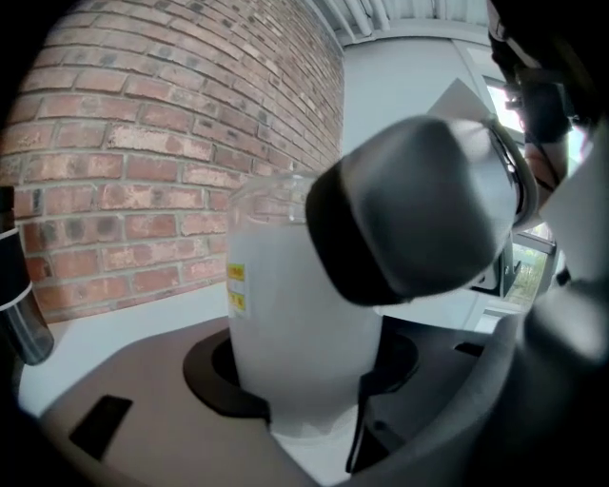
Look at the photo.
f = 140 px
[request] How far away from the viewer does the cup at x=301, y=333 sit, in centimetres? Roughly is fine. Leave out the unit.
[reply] 5
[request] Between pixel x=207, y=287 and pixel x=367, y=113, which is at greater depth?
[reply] pixel x=367, y=113
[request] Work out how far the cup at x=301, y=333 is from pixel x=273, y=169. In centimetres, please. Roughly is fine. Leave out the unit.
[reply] 51
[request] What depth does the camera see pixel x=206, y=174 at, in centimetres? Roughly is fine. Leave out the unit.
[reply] 29
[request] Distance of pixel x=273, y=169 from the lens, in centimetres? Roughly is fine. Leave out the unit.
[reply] 46
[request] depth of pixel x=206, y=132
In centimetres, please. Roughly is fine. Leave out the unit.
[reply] 26
